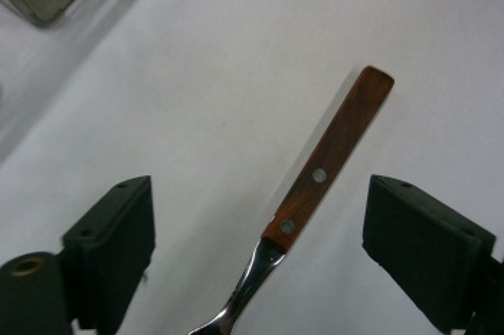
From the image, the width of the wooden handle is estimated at 1.4 cm.
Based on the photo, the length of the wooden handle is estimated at 9.7 cm.
